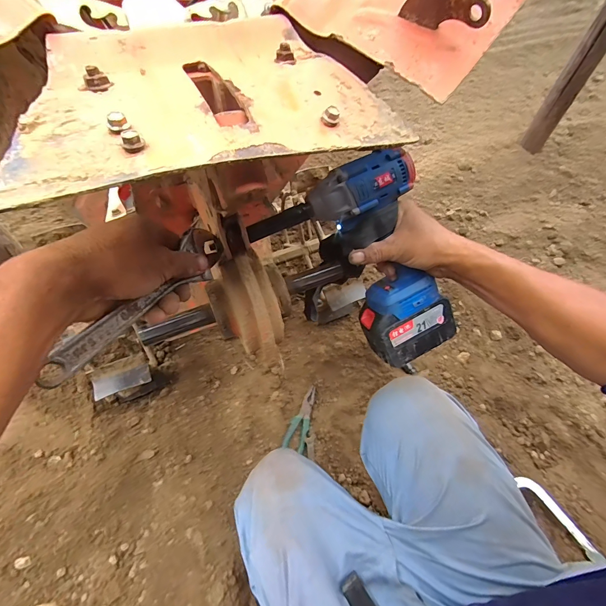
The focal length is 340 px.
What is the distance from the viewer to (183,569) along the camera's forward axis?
2.180 feet

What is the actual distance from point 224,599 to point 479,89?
180.7cm

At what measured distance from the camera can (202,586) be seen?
660mm

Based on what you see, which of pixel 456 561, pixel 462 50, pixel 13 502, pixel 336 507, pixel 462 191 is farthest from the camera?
pixel 462 191

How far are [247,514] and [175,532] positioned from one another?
0.198 meters

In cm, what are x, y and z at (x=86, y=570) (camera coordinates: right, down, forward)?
(-39.2, 48.6, 64.9)

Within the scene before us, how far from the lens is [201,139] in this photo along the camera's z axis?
0.174 metres

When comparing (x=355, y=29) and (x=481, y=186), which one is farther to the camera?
(x=481, y=186)

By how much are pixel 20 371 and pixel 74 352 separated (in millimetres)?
88

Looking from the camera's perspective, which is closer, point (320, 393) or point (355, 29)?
point (355, 29)

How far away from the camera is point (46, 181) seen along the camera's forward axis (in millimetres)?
156

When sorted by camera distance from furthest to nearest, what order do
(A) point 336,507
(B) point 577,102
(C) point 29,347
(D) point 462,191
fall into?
(B) point 577,102
(D) point 462,191
(A) point 336,507
(C) point 29,347

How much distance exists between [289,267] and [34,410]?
0.670m

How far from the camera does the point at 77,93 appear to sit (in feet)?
0.666

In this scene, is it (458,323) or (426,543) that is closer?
(426,543)

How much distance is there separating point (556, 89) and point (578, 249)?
0.557m

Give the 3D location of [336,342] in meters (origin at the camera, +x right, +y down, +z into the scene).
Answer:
(0.089, 0.099, 0.861)

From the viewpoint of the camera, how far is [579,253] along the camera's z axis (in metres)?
1.115

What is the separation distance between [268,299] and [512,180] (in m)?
1.213

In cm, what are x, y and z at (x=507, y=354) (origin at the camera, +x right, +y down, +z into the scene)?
(57.1, 14.2, 91.5)

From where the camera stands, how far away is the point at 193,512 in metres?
0.700

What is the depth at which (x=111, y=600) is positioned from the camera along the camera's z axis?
605 millimetres

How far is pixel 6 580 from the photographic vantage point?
0.621 m
